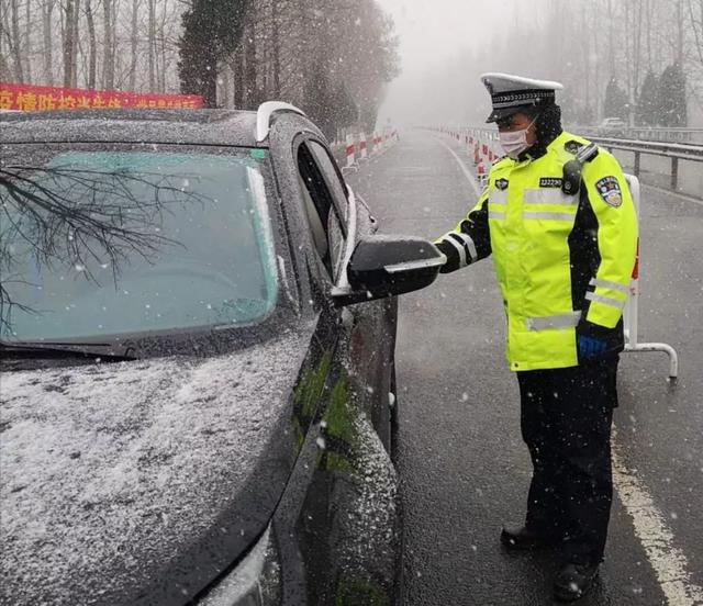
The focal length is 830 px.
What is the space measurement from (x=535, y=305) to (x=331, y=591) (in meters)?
1.80

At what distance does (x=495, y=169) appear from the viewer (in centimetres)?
332

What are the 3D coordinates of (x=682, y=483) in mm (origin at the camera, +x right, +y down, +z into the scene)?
(1613, 880, 4039)

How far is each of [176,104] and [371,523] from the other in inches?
893

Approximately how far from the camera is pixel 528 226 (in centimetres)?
305

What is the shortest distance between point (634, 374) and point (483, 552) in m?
2.75

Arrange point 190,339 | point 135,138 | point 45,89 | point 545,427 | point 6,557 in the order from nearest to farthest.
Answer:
point 6,557, point 190,339, point 135,138, point 545,427, point 45,89

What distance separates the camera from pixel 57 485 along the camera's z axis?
156cm

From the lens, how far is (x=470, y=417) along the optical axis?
199 inches

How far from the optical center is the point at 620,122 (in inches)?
2618

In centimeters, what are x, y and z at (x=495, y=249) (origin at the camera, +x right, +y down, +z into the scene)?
(57, -21, 330)

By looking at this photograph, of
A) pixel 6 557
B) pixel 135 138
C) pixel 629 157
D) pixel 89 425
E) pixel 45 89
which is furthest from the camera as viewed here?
pixel 629 157

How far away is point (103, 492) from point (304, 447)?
439 mm

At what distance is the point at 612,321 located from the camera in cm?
292

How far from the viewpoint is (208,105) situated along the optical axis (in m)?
25.3

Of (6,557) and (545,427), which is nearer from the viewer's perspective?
(6,557)

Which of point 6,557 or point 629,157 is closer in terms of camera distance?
point 6,557

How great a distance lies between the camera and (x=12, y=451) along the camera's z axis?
168cm

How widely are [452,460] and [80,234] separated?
253 centimetres

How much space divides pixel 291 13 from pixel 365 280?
37.0 m

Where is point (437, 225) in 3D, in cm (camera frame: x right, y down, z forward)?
(141, -126, 1354)

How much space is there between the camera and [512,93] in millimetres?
3068
